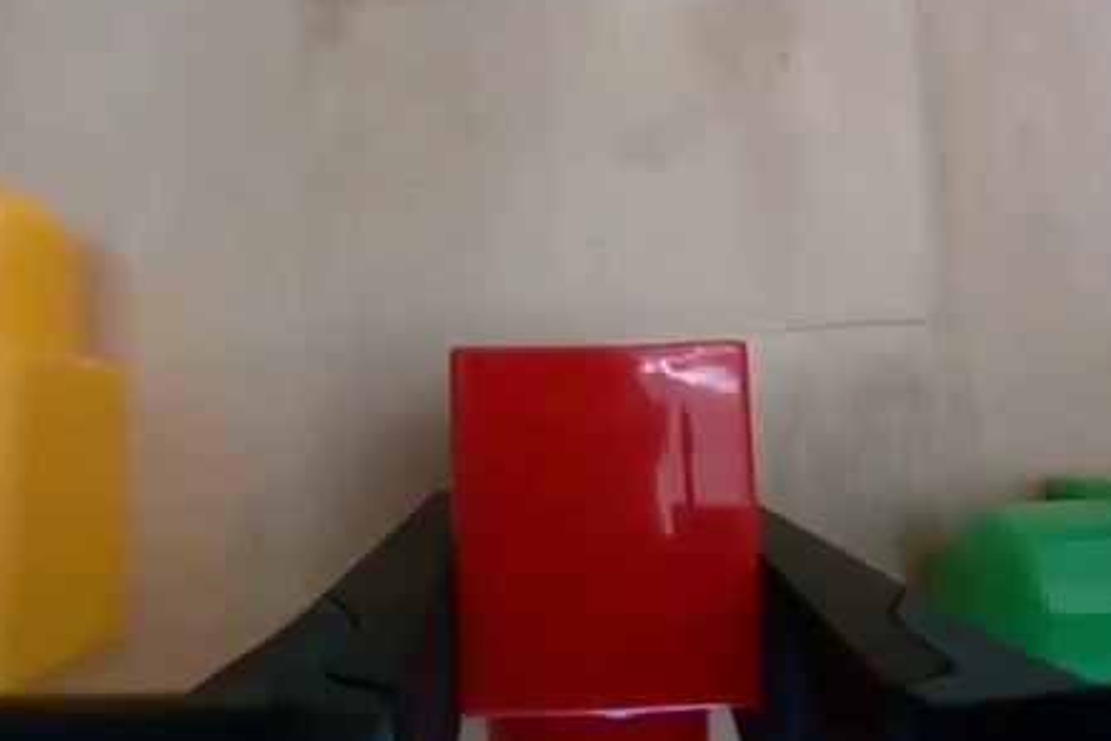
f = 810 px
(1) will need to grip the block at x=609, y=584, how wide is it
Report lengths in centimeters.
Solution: 3.1
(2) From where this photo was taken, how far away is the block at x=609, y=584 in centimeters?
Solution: 8.1
